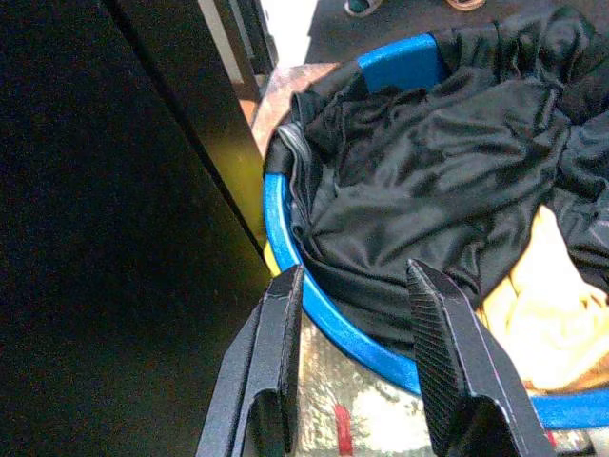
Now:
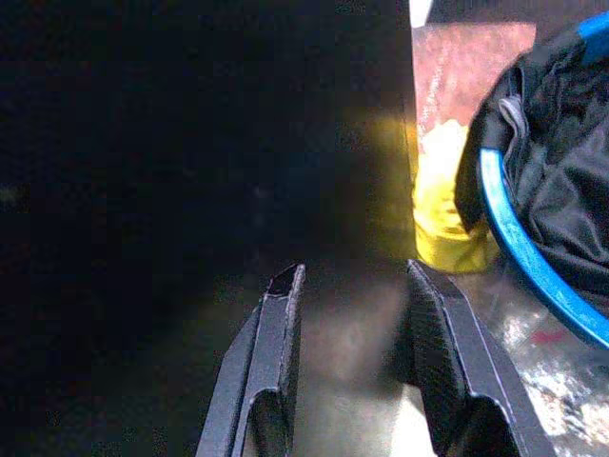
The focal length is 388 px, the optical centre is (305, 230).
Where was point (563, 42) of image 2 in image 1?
[345, 72]
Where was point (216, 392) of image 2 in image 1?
on the gripper
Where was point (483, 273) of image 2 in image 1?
hidden
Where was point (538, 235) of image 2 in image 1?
[321, 256]
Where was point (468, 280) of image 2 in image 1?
hidden
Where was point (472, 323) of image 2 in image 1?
on the gripper
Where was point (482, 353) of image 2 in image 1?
on the gripper
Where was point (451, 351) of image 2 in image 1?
on the gripper
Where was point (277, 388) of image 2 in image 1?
on the gripper
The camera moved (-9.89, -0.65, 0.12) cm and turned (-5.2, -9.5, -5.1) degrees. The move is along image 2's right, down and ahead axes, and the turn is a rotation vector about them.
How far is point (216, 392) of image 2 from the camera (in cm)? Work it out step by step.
Match in image 1: it moves with the camera, so can't triangulate
Depth by eye: about 7.0 cm
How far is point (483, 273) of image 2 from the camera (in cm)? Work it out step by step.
Match in image 1: hidden, so can't triangulate
Depth by eye: about 53.5 cm
